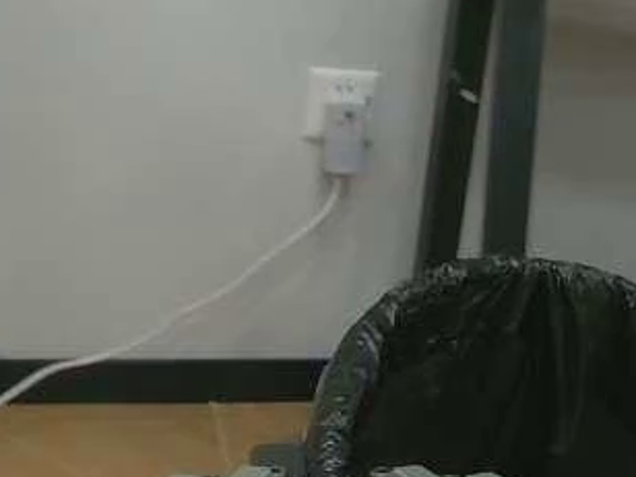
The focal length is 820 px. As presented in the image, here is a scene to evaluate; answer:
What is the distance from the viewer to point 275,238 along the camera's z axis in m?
1.026

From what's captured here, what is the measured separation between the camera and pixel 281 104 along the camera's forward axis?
981mm

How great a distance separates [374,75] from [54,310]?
0.487 metres

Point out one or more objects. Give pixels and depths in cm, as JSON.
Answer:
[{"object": "wall socket", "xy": [341, 104], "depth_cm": 97.6}]

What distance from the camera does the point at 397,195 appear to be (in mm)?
1046

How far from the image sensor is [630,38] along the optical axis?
1.057 metres

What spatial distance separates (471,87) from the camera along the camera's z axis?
870mm

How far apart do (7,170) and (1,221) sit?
2.48 inches

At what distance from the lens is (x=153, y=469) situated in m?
0.892

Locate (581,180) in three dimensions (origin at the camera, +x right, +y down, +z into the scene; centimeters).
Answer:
(34.8, -7.5, 110.0)

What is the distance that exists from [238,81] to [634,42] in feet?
1.671

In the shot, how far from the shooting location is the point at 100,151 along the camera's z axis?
0.949 metres

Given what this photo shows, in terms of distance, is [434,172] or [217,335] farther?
[217,335]

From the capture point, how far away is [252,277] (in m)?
1.036

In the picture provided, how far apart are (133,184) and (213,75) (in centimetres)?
16.1

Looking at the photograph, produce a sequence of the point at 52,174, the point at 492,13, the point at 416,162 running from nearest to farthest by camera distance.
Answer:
the point at 492,13
the point at 52,174
the point at 416,162

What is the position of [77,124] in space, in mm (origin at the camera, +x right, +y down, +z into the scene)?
(-280, -131, 935)
